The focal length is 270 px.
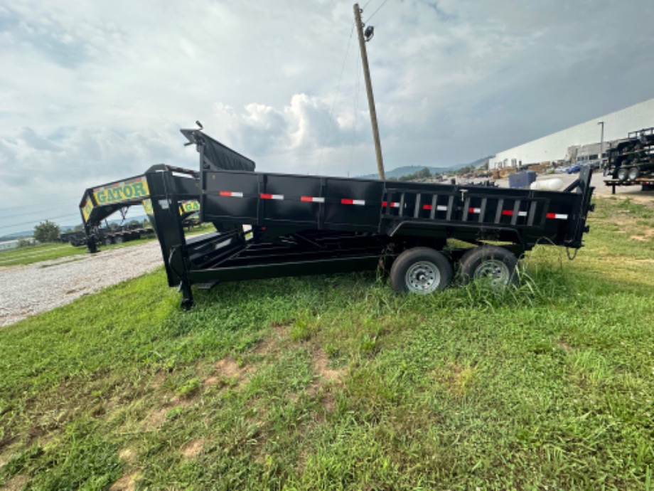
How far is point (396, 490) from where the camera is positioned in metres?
1.49

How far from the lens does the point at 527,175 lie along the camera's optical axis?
16953 mm

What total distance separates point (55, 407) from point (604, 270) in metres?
8.12

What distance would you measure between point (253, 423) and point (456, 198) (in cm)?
346

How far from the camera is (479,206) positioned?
146 inches

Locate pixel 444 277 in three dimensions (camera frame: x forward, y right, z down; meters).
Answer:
(3.81, 1.64, 0.45)

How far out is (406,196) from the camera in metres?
3.76

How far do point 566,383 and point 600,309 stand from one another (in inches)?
68.3

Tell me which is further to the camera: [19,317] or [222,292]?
[19,317]

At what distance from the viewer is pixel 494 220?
3.76 metres

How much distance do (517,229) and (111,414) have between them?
16.2 ft

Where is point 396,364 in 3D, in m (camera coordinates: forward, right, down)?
(2.45, 0.62, 1.07)

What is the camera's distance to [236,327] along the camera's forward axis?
11.4ft

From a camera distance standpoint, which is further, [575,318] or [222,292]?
[222,292]

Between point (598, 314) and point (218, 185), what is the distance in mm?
4859

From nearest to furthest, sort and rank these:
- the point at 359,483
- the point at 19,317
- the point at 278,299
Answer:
the point at 359,483
the point at 278,299
the point at 19,317

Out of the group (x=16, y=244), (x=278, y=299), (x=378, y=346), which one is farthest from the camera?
(x=16, y=244)

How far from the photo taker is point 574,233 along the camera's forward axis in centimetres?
376

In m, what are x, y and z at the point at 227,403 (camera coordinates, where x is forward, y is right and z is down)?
(2.18, -0.80, 1.26)

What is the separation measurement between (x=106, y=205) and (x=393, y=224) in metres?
12.9

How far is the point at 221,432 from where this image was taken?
192cm

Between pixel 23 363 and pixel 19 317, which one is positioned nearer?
pixel 23 363

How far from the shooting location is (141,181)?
34.5ft
